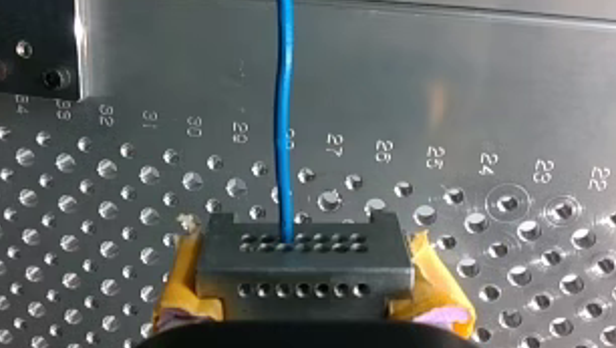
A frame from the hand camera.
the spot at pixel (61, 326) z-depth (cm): 30
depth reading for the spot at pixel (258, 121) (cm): 25
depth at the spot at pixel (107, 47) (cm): 25
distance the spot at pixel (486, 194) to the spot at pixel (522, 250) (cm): 3
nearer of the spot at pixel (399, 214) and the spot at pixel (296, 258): spot at pixel (296, 258)
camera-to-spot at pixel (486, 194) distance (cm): 24
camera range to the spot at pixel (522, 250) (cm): 24
